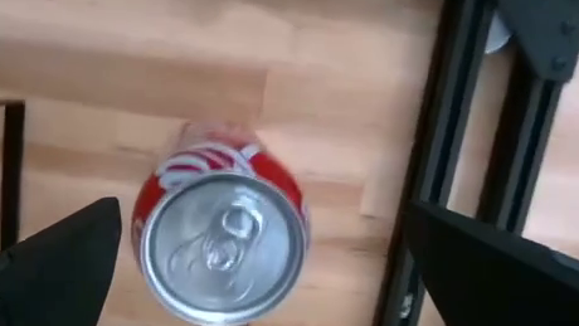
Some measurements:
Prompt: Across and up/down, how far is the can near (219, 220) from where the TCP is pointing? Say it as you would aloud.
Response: left two centimetres, down two centimetres

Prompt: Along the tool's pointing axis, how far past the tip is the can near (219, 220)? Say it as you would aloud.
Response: three centimetres

